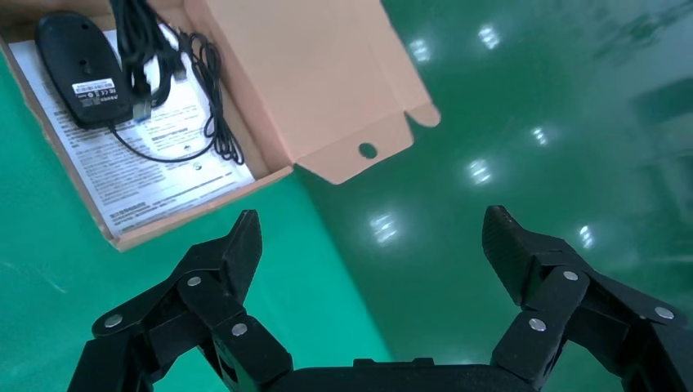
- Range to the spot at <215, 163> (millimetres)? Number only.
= 387
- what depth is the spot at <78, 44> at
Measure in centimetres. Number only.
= 32.3
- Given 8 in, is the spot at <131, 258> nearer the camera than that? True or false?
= false
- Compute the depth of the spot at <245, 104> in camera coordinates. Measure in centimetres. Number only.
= 40.1
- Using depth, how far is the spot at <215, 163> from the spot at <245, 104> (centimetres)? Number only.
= 7.5
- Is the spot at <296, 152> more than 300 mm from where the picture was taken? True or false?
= true
